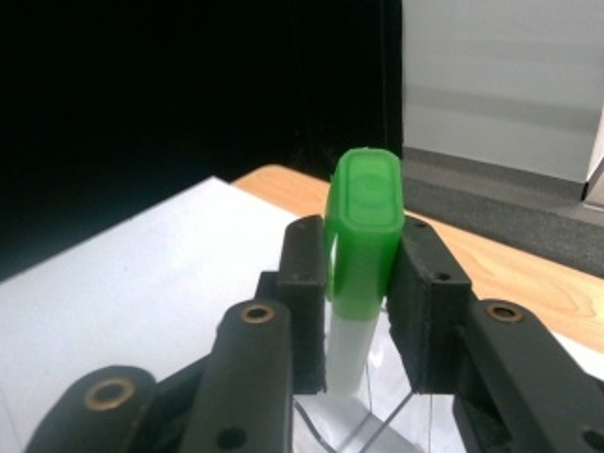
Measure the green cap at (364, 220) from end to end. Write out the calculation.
Physical size ~ 4.5 cm
Edge pixels: (364, 150), (364, 319)
Apparent size = 319 - 150 = 169 px
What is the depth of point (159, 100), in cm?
92.8
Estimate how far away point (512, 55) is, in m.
1.41
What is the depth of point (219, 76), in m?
1.03
